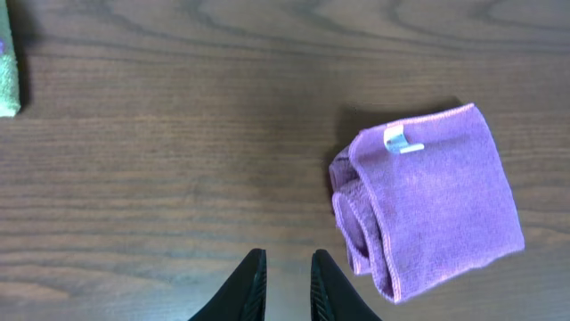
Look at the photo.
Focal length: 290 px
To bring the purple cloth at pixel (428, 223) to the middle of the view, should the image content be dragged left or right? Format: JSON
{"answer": "left"}
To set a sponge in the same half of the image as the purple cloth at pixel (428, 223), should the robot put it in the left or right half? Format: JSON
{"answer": "right"}
